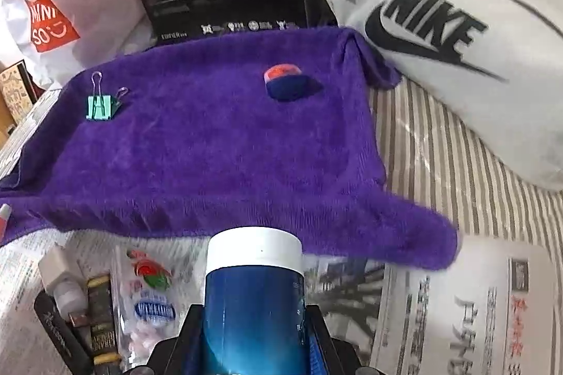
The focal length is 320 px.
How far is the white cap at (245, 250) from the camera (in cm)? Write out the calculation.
True span ≈ 3.2 cm
Edges: (208, 250), (302, 250)
Span in pixels = 302 - 208 = 94 px
Depth = focal length · true span / span in pixels = 320 · 3.2 / 94 = 10.9 cm
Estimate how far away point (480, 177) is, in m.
0.19
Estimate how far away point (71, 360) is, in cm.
16.9
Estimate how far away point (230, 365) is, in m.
0.09
